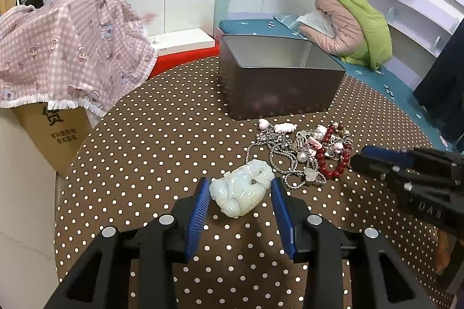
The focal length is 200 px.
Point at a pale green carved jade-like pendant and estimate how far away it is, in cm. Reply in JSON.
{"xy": [241, 192], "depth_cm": 11.7}
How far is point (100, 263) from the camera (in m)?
0.044
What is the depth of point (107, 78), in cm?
71.3
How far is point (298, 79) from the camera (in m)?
0.201
